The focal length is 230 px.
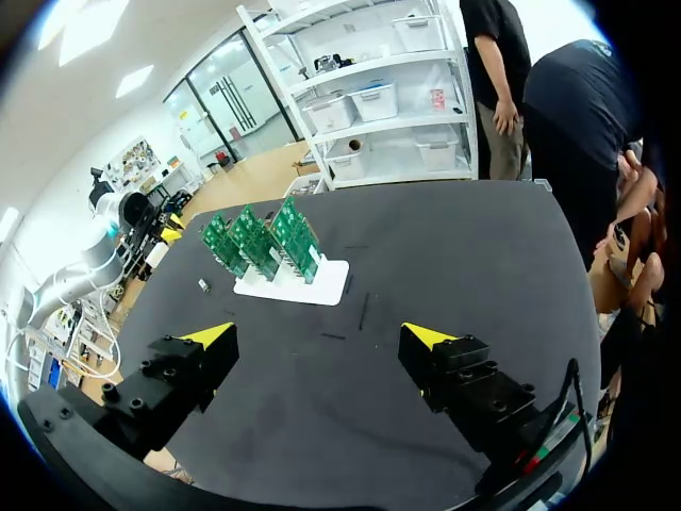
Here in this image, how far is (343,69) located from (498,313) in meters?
1.41

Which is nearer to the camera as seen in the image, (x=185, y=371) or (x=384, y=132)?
(x=185, y=371)

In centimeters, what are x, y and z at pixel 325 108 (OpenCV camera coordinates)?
(-0.2, -90.3, 125.5)

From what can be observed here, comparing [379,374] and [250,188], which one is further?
[250,188]

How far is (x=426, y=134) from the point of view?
4.296ft

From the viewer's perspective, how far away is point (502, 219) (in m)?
0.29

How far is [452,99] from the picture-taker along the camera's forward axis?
1223 mm

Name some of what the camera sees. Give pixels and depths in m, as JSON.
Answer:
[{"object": "cards", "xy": [256, 241], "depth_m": 0.333}]

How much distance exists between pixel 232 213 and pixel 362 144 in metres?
1.14

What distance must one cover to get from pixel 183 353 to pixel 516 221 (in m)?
0.44

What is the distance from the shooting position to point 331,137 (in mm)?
1414

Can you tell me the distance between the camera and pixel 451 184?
40.0 centimetres

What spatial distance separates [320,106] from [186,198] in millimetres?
3498

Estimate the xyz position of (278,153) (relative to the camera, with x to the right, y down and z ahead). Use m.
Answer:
(-0.737, -1.462, 3.246)

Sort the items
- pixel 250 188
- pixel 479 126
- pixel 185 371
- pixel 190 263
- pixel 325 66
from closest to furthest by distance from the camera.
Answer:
pixel 185 371 → pixel 190 263 → pixel 479 126 → pixel 325 66 → pixel 250 188

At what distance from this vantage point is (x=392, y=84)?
1.07m

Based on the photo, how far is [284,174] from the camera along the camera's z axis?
8.418 feet

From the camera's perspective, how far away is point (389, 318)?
27.5 centimetres
